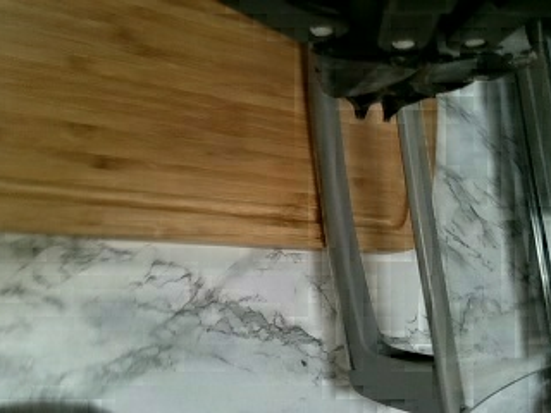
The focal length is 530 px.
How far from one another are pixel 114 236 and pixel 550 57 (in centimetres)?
34.1

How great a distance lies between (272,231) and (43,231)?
122 mm

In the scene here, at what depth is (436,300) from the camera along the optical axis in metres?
0.27

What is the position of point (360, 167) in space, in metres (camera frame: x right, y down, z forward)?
(0.055, -0.025, 0.344)

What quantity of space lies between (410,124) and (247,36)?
114 millimetres

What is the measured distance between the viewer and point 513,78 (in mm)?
409

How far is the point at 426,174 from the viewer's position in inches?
11.34

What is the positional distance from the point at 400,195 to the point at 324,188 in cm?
6.7

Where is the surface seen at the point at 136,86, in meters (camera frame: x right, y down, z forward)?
(-0.076, -0.065, 0.290)

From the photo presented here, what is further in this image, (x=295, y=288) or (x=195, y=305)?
(x=295, y=288)

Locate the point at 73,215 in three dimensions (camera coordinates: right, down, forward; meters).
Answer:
(-0.100, 0.005, 0.265)

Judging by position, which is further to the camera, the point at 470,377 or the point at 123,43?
the point at 470,377

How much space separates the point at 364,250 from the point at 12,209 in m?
0.20

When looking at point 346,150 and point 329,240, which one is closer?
point 329,240

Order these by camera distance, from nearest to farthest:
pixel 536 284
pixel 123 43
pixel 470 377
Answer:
pixel 123 43 < pixel 470 377 < pixel 536 284

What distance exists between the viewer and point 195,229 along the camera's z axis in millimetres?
291

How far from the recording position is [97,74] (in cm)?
28.2

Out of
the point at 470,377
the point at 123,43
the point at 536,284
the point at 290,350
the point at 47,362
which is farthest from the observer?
the point at 536,284

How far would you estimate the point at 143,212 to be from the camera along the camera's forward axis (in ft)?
0.92

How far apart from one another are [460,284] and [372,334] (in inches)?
4.74

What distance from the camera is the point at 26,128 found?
26.3 cm

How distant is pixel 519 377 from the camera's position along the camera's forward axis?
15.64 inches

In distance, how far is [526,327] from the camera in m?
0.41
